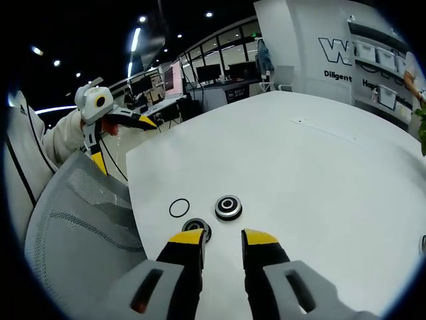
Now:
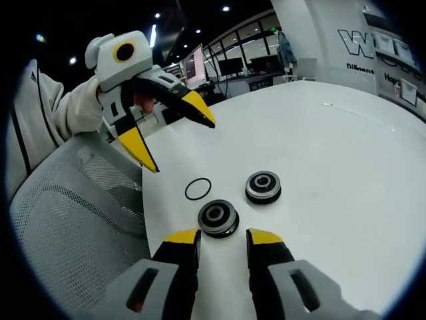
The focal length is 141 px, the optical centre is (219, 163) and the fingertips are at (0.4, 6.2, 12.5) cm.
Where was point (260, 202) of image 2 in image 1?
[227, 219]
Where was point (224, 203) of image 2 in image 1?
[200, 220]
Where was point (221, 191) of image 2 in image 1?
[197, 210]
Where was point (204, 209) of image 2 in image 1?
[185, 225]
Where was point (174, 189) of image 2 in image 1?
[160, 207]
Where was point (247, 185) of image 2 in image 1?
[216, 206]
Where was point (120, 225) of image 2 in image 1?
[115, 240]
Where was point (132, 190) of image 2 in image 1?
[122, 208]
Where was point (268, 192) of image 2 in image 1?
[232, 212]
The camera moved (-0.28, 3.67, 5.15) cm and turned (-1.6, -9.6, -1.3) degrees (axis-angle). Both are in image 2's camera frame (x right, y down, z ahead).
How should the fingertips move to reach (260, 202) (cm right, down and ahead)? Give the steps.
Same point in image 1: (227, 219)
Lens distortion: too large to triangulate
Depth by eye ≈ 14.9 cm
Right of the camera ≈ 4.6 cm
Down from the camera ≈ 4.3 cm
Offset = (right, down, depth) - fingertips = (4.6, 4.3, 14.9) - (0.4, 6.2, 12.5) = (4.2, -1.9, 2.4) cm
Would the fingertips close on that exact spot? no
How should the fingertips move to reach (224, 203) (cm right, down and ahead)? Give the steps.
Same point in image 1: (200, 220)
Lens distortion: too large to triangulate
Depth by eye ≈ 15.1 cm
Right of the camera = (x - centre x) * depth / focal length = (224 - 219) * 15.1 / 141 = 0.5 cm
Down from the camera = (y - centre y) * depth / focal length = (203 - 163) * 15.1 / 141 = 4.3 cm
Offset = (right, down, depth) - fingertips = (0.5, 4.3, 15.1) - (0.4, 6.2, 12.5) = (0.1, -1.9, 2.6) cm
Would the fingertips close on that exact spot? no
